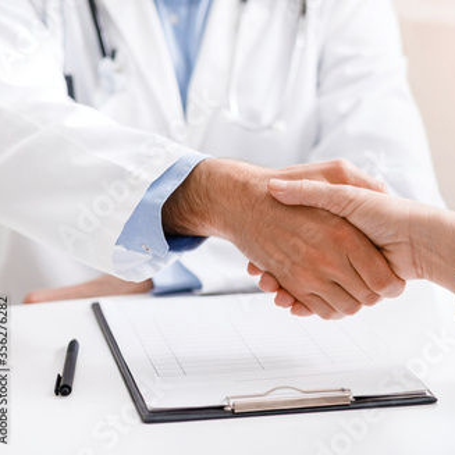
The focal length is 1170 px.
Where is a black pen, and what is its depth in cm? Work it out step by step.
Location: (68, 370)
Edges: (61, 395), (75, 340)
Span in pixels = sqrt((75 - 61)^2 + (395 - 340)^2) = 57 px
Real span: about 4.2 cm
Distance = focal length * real span / span in pixels = 1170 * 4.2 / 57 = 86.2 cm
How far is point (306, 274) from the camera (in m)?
1.015
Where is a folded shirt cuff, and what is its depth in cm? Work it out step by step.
Location: (152, 210)
Edges: (141, 252), (187, 153)
Span in pixels = sqrt((187 - 141)^2 + (252 - 153)^2) = 109 px
Real span: about 9.2 cm
Distance = focal length * real span / span in pixels = 1170 * 9.2 / 109 = 98.8 cm
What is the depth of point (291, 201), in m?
1.007
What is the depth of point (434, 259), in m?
0.935
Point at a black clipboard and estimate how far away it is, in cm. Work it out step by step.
Location: (256, 400)
Edges: (125, 383), (434, 402)
Span in pixels = sqrt((434 - 125)^2 + (402 - 383)^2) = 310 px
Real span: about 22.4 cm
Distance = focal length * real span / span in pixels = 1170 * 22.4 / 310 = 84.5 cm
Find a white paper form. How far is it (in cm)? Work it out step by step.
Location: (245, 349)
Edges: (114, 336), (423, 386)
Span in pixels = sqrt((423 - 114)^2 + (386 - 336)^2) = 313 px
Real span: about 25.3 cm
Distance = focal length * real span / span in pixels = 1170 * 25.3 / 313 = 94.6 cm
